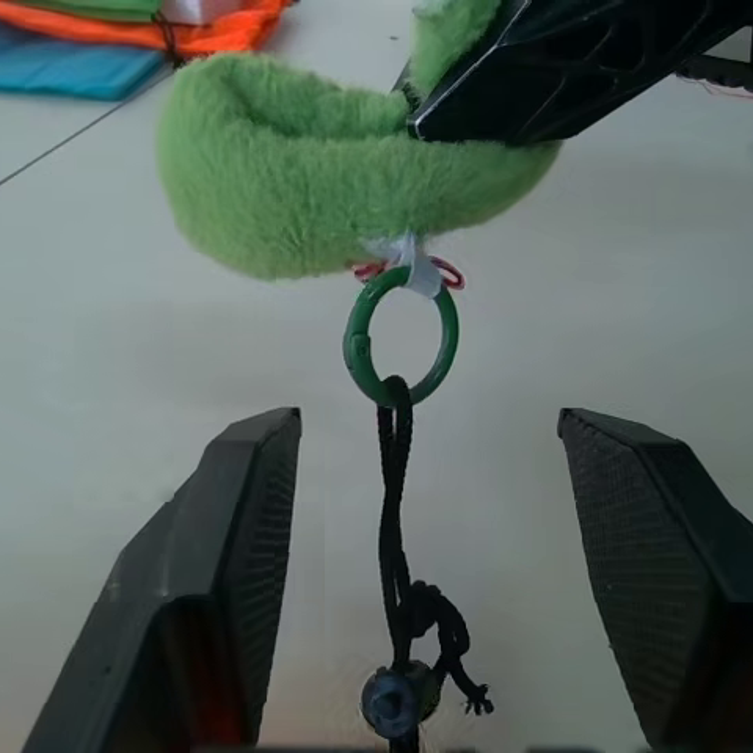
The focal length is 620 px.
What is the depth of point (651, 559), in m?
0.071
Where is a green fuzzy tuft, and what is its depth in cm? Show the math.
Location: (289, 168)
Opposite edges: (159, 139), (474, 224)
Apparent size = √((474 - 159)² + (224 - 139)²) = 326 px
Physical size ≈ 5.7 cm
Depth = focal length × physical size / apparent size = 620 × 5.7 / 326 = 10.8 cm
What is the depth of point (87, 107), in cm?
32.7
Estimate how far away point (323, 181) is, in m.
0.103
